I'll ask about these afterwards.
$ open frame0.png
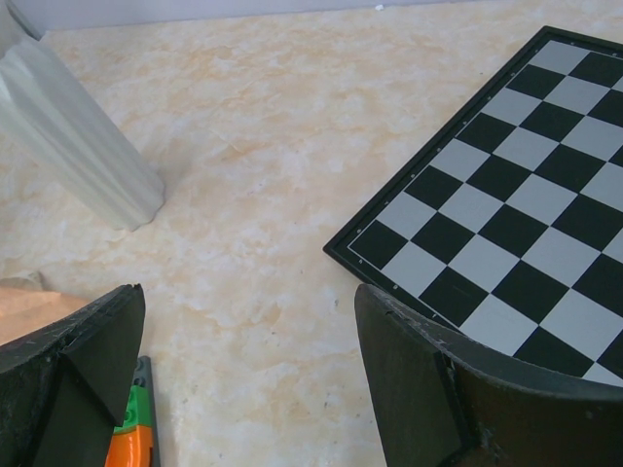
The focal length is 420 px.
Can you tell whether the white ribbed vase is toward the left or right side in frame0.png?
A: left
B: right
A: left
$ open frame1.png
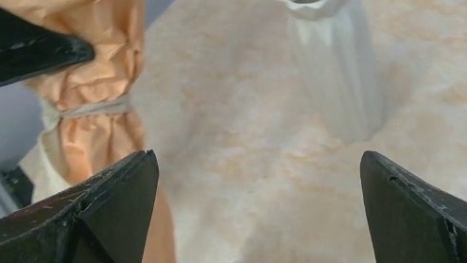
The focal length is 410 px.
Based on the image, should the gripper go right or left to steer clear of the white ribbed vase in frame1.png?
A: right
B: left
B: left
